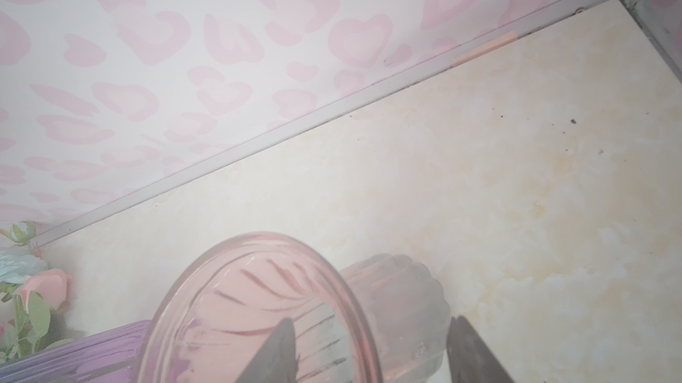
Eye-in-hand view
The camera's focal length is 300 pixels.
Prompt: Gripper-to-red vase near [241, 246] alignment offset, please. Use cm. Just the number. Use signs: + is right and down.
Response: (-4.7, -1.0)

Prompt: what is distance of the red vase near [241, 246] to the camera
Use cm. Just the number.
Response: 11.4

